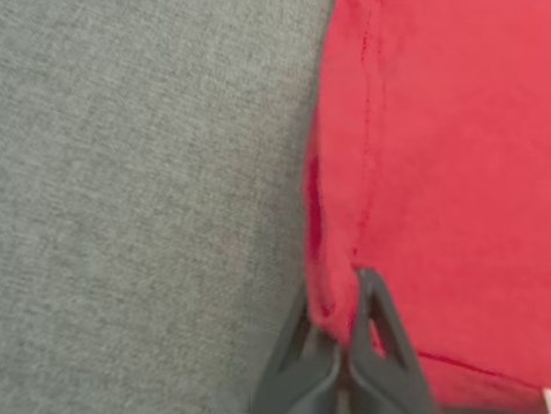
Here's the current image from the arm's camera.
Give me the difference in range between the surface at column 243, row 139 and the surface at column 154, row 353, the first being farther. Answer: By about 1.3 inches.
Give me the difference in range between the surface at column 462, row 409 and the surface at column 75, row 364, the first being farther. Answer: By about 0.8 inches.
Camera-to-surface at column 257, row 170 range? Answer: I'd estimate 5.7 inches.
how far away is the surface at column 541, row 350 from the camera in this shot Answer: 5.4 inches, roughly.
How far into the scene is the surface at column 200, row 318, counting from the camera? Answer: Estimated at 4.7 inches.
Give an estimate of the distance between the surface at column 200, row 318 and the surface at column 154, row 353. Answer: approx 0.5 inches
